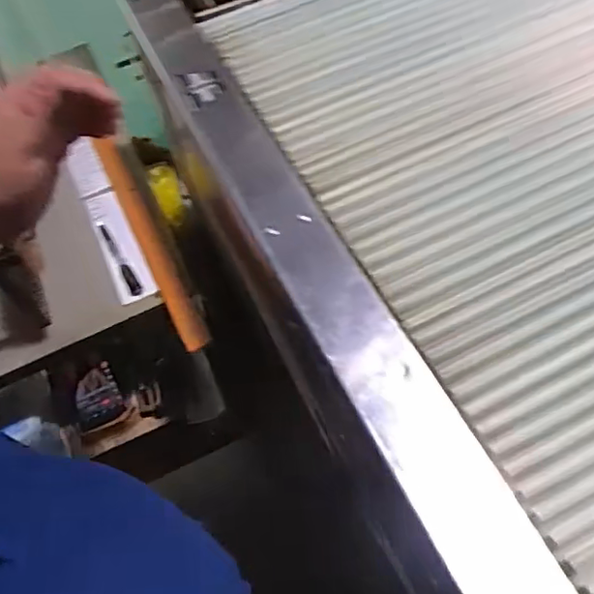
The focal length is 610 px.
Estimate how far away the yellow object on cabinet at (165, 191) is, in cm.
119.4
